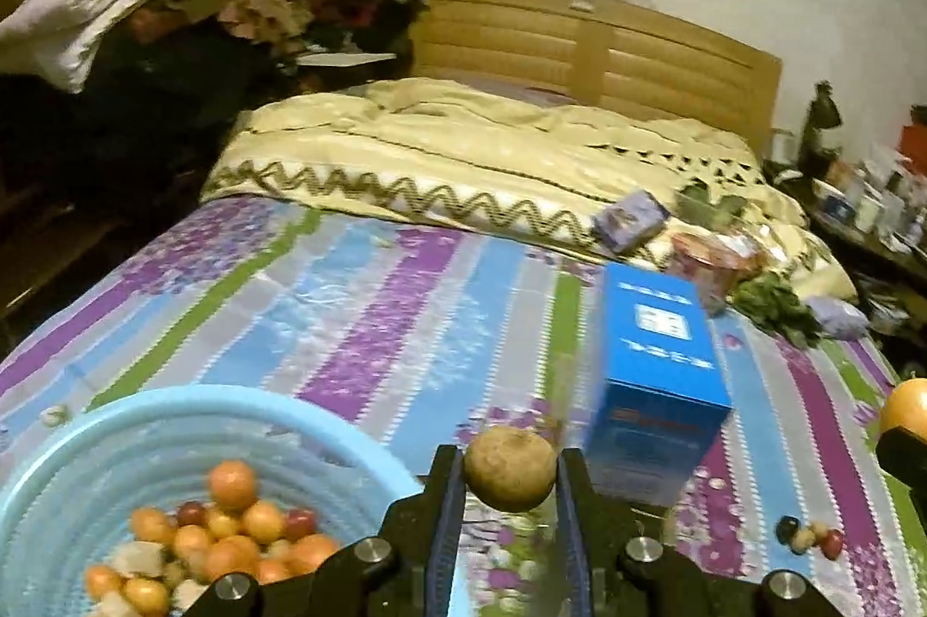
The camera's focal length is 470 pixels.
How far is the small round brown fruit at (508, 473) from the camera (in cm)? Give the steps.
Actual size ≈ 2.2 cm
Opposite edges: (503, 511), (516, 427)
Size in the image = √((516 - 503)² + (511 - 427)²) = 85 px
Depth = focal length × actual size / size in the image = 470 × 2.2 / 85 = 12.2 cm
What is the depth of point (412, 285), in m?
0.660
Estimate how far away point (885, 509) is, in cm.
43.3
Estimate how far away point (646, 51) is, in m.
1.483
